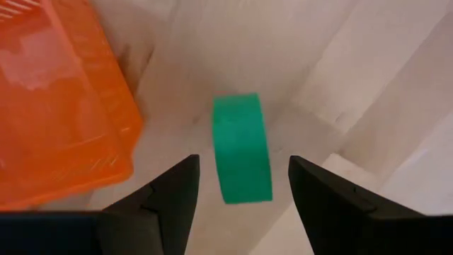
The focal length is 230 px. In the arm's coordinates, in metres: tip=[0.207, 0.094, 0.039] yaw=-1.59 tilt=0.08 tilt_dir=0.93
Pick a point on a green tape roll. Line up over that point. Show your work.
Green tape roll: at (241, 147)
Spot straight below the gripper: (247, 166)
Gap right in the image: about -0.003 m
Gap up in the image: about 0.011 m
Image right, in the arm's axes = (cos(yaw), sin(yaw)) = (cos(-1.59), sin(-1.59)) = (-0.019, -1.000)
Image up, in the arm's axes = (-sin(yaw), cos(yaw)) = (1.000, -0.019)
Move = gap right * image right + gap up * image up = -0.003 * (-0.019, -1.000) + 0.011 * (1.000, -0.019) = (0.011, 0.003) m
Target = tip + move = (0.207, 0.094) + (0.011, 0.003) = (0.218, 0.097) m
Distance to move = sqrt(0.011^2 + 0.003^2) = 0.011 m
Lined up before the move (within 0.02 m)? 0.011 < 0.02, so yes
